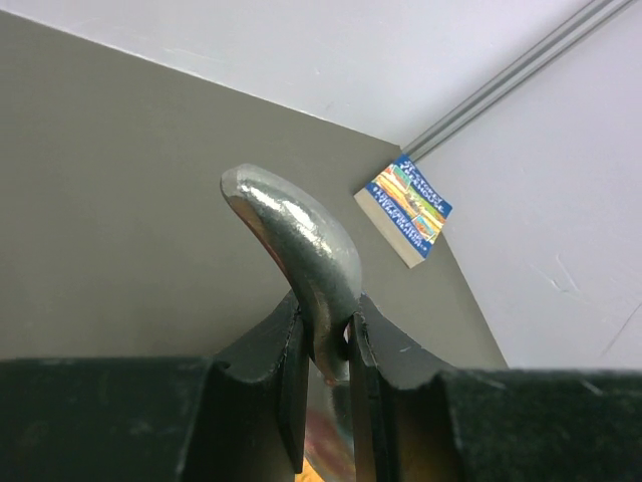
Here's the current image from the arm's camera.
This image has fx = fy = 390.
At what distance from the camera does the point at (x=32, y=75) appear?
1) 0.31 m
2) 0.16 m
1

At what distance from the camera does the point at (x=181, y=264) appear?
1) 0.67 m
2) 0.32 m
2

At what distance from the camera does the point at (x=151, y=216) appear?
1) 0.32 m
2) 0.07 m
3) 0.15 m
1

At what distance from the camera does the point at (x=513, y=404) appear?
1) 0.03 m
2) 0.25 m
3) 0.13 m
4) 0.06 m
1

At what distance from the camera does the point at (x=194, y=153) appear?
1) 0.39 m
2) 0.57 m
1

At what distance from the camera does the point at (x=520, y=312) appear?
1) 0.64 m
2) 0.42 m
1

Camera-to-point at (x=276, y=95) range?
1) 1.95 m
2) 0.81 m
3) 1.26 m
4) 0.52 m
4

